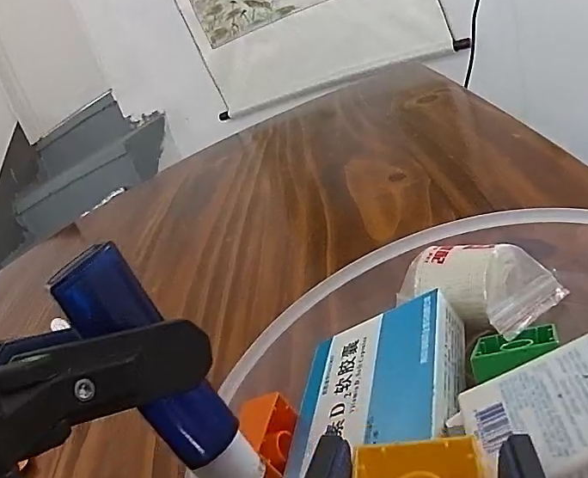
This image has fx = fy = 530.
Of the orange brick at (271, 417) and the bottle at (195, 425), which one is farther from the camera? the orange brick
Of the gauze roll at (475, 271) and pixel (304, 34), which one is farther from the camera? pixel (304, 34)
Of pixel (146, 68) and pixel (86, 95), which one is farther from the camera? pixel (86, 95)
Of pixel (504, 454) and pixel (310, 235), which one is farther from the camera? pixel (310, 235)
Of pixel (337, 256) and pixel (275, 48), which one is farther from the camera? pixel (275, 48)
Measure how far the gauze roll at (475, 271) and the bottle at (195, 425) are from each other. (in cm) Roughly is fine. Say it as you would aloud. thirteen centimetres
